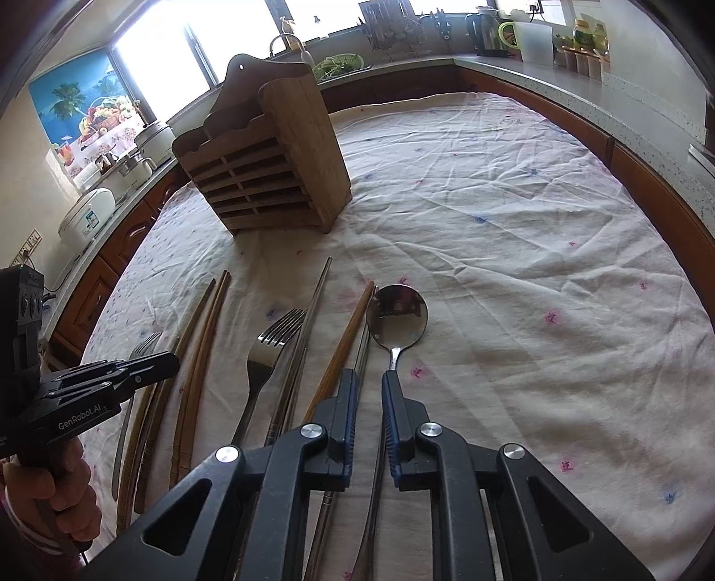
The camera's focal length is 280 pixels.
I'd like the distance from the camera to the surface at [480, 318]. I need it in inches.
6
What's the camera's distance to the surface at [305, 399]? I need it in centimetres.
15
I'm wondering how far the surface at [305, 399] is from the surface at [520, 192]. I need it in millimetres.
231
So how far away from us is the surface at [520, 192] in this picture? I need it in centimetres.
19
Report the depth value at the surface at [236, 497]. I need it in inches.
2
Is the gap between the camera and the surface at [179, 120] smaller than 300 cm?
yes
